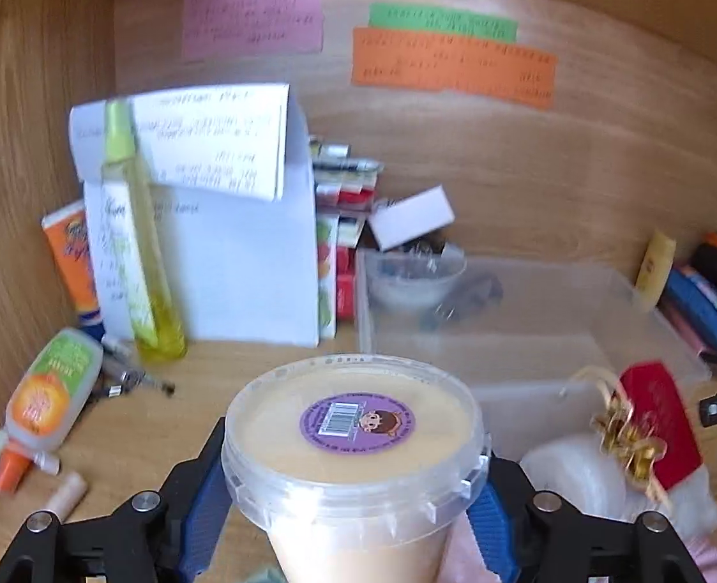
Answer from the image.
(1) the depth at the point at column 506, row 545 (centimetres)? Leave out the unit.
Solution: 6.3
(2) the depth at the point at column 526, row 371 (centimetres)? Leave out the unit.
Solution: 31.0
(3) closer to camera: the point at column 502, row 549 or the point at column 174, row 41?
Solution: point at column 502, row 549
